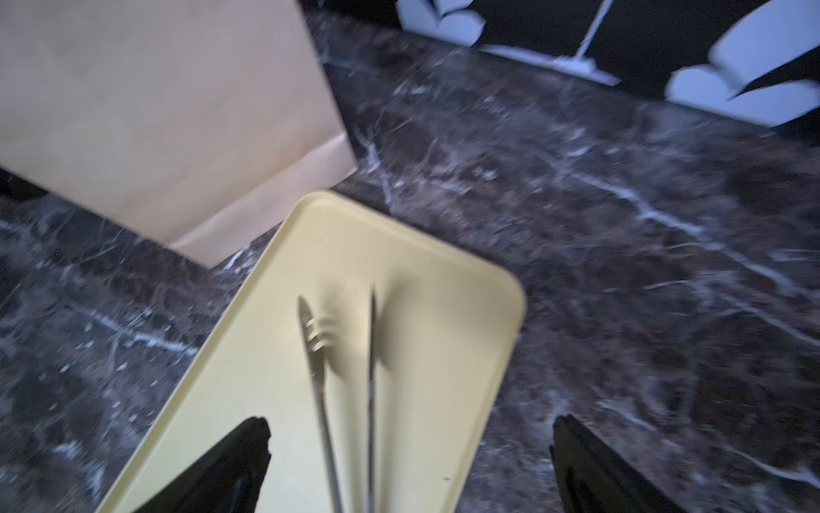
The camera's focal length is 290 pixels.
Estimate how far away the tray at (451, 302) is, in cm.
27.3
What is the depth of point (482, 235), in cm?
31.6
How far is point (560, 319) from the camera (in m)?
0.280
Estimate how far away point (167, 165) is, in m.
0.226
